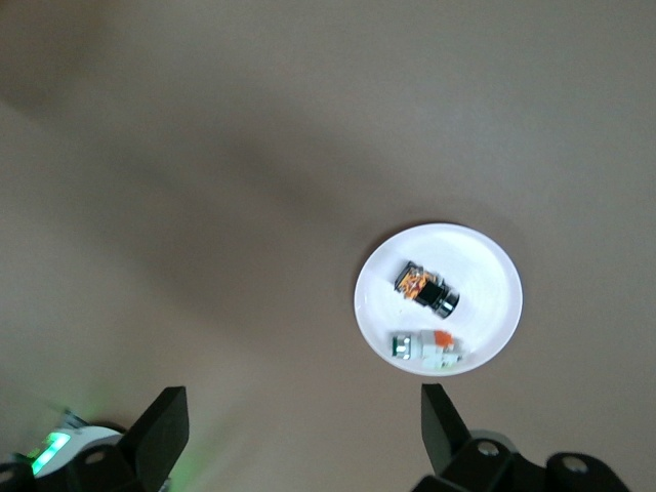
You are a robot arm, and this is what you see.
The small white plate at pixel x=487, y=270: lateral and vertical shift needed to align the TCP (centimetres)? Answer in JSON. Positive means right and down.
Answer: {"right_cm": 18.7, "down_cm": -0.3}
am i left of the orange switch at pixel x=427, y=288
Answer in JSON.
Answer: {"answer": true}
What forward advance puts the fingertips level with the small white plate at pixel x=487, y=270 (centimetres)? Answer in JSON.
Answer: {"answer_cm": 27.6}
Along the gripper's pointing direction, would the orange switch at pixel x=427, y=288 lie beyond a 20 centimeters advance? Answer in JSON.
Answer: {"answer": true}
